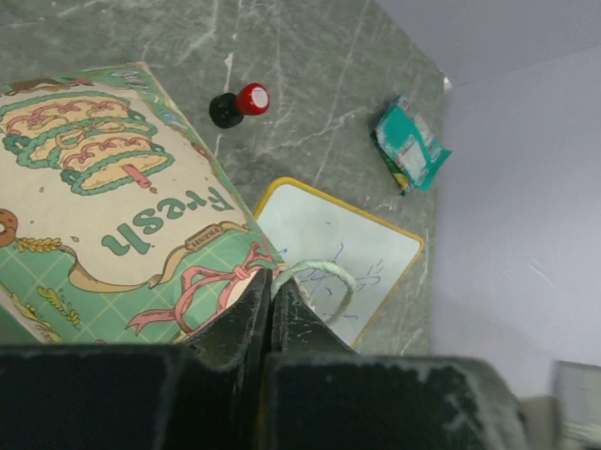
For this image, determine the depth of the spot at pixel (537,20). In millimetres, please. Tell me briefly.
756 mm from the camera.
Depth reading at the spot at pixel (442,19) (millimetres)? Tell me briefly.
Approximately 794 mm.
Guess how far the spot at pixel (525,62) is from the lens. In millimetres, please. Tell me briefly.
It's roughly 876 mm from the lens.
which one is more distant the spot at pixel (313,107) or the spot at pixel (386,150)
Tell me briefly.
Looks like the spot at pixel (386,150).
